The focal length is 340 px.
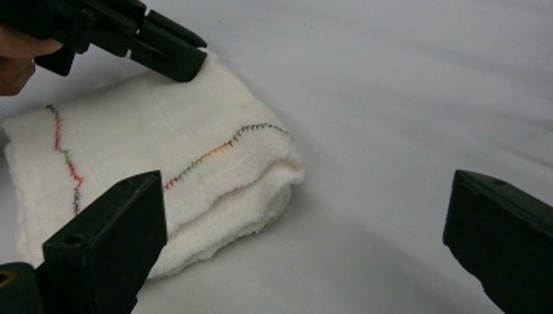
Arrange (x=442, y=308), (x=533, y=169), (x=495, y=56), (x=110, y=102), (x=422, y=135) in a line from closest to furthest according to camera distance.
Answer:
(x=442, y=308)
(x=533, y=169)
(x=422, y=135)
(x=495, y=56)
(x=110, y=102)

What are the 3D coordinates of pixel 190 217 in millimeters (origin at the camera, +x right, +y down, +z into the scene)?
(-39, 27, 151)

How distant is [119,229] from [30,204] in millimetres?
144

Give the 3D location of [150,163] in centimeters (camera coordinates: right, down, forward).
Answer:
(-6.7, 0.3, 17.8)

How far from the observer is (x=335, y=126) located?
0.589 feet

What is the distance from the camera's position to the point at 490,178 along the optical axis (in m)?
0.083

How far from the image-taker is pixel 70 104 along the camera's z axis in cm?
22.0

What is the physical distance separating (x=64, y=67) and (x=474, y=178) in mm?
218

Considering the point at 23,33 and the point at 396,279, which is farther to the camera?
the point at 23,33

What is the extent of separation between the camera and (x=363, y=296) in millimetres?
127

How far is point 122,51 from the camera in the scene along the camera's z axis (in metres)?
0.192

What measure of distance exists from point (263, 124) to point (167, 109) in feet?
0.231

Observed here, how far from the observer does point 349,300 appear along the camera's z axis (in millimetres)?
127

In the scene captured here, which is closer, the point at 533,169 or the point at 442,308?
the point at 442,308

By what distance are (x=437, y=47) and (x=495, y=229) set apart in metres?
0.156

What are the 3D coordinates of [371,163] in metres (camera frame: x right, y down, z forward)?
(0.046, 0.003, 0.161)

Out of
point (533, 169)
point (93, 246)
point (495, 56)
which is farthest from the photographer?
point (495, 56)

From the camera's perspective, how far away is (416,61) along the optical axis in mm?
196

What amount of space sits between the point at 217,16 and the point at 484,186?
0.251 meters

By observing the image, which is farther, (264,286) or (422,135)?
(422,135)

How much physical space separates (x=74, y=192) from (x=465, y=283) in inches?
7.37

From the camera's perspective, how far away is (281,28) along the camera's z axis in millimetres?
245

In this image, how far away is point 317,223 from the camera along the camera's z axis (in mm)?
149
